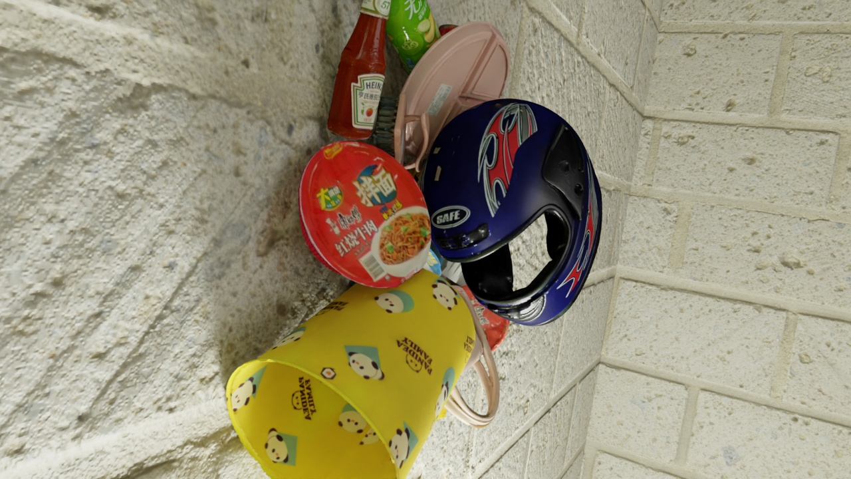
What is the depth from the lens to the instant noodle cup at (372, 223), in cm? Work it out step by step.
Edge pixels: (364, 142), (365, 286)
Physical span across the line of sight ≈ 18.0 cm
Span in the image = sqrt((365 - 364)^2 + (286 - 142)^2) = 144 px
Focal length ≈ 610 px
Distance from the camera = focal length * physical span / span in the image = 610 * 18.0 / 144 = 76.2 cm
